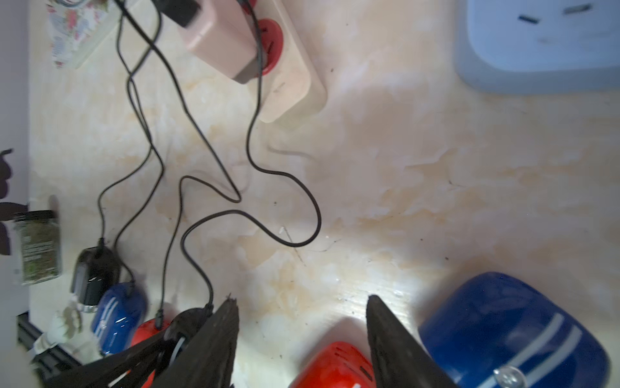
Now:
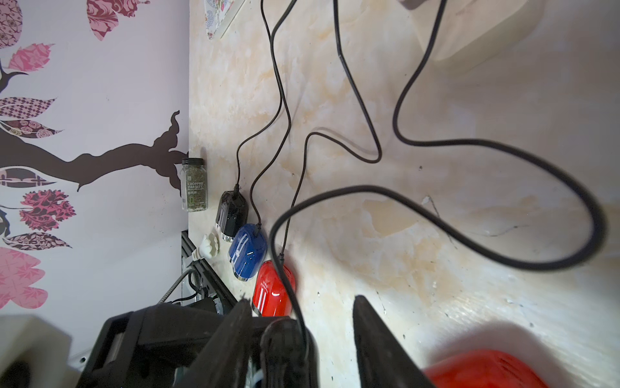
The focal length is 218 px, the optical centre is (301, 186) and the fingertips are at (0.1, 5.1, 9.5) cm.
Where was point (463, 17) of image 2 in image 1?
[277, 94]
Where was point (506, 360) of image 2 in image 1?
[340, 347]
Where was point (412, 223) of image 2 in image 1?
[275, 250]
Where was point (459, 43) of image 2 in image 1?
[278, 111]
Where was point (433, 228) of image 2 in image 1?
[288, 252]
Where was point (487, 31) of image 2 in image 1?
[291, 106]
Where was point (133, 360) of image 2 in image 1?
out of view
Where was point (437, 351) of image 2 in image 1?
[304, 358]
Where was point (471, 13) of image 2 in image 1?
[281, 92]
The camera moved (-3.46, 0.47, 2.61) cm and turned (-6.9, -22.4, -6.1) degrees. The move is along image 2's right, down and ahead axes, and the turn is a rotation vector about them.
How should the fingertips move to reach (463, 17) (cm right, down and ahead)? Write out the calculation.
Same point in image 1: (277, 94)
Lens distortion: small
Corrected for the turn = (277, 94) rotated by (6.9, 22.4, 6.1) degrees = (378, 58)
Parallax in x = 378 - 463 = -85 px
Pixels from centre = 378 - 301 = 77 px
Depth = (focal length · move right - pixels from centre · move ahead) / parallax = (218 · (-3.46) - 77 · 2.61) / (-85) = (-754.28 - 200.97) / (-85) = -955.25 / (-85) = 11.2 cm
Right of the camera ≈ 8.4 cm
Down from the camera ≈ -8.1 cm
From the fingertips = (right, down, depth) - fingertips = (8.4, -8.1, 11.2) - (0.1, 5.1, 9.5) = (8.3, -13.2, 1.7) cm
Between the fingers? no
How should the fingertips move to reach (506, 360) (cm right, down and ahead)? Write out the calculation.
Same point in image 1: (340, 347)
Lens distortion: small
Corrected for the turn = (340, 347) rotated by (6.9, 22.4, 6.1) degrees = (413, 336)
Parallax in x = 413 - 506 = -93 px
Pixels from centre = 413 - 301 = 112 px
Depth = (focal length · move right - pixels from centre · move ahead) / parallax = (218 · (-3.46) - 112 · 2.61) / (-93) = (-754.28 - 292.32) / (-93) = -1046.6 / (-93) = 11.3 cm
Right of the camera ≈ 10.6 cm
Down from the camera ≈ 8.4 cm
From the fingertips = (right, down, depth) - fingertips = (10.6, 8.4, 11.3) - (0.1, 5.1, 9.5) = (10.5, 3.3, 1.8) cm
Between the fingers? no
